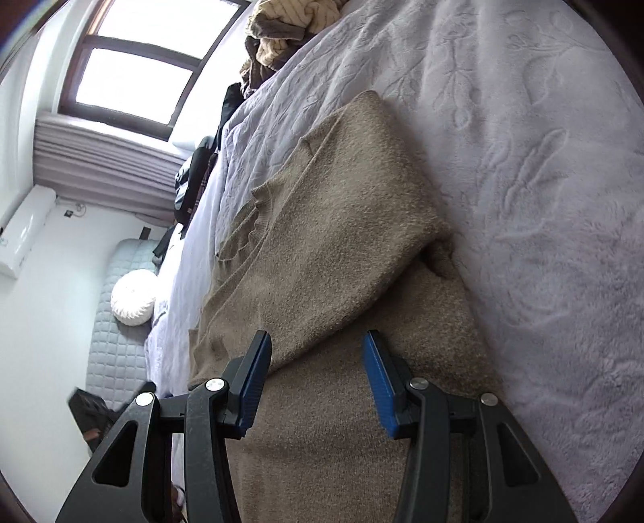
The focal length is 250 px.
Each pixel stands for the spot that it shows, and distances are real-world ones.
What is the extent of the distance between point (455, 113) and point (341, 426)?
7.30 inches

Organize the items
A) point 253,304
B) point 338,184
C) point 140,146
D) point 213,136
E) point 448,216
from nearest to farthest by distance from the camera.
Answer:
1. point 448,216
2. point 338,184
3. point 253,304
4. point 213,136
5. point 140,146

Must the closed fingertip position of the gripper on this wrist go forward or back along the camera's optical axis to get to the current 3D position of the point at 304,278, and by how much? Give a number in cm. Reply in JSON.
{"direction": "forward", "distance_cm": 3.9}

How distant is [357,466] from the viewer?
95 millimetres

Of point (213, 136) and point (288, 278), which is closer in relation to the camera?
point (288, 278)

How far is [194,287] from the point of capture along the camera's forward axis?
0.514m

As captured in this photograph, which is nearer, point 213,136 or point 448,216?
point 448,216

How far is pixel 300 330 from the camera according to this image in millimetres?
157

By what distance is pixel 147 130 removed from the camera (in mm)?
1503

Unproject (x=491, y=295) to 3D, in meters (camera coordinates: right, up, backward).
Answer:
(0.070, -0.008, -0.080)

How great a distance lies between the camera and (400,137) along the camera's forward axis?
0.133 metres

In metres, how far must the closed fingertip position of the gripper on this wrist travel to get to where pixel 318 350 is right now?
0.022

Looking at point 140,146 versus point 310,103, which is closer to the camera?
point 310,103

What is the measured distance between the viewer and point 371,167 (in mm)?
144

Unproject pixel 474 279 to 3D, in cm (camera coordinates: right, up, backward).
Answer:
(6.6, -0.2, -8.8)

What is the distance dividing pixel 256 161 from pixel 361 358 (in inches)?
12.29

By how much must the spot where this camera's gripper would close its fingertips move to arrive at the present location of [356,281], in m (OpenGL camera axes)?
(0.021, 0.032, 0.000)

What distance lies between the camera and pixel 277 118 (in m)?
0.302

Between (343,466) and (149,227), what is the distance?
2.597 m

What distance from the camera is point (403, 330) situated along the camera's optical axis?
0.344ft

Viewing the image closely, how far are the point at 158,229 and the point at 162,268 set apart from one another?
1043 millimetres

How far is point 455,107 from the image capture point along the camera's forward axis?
10.3cm

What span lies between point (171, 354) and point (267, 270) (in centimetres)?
52.8

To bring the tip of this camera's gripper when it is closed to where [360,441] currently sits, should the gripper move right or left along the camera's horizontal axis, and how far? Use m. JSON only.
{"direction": "right", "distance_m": 0.021}

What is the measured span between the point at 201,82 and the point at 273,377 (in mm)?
1988

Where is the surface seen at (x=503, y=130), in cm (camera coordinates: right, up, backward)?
(9.0, 6.9, -7.8)

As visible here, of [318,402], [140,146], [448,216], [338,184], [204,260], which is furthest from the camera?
[140,146]
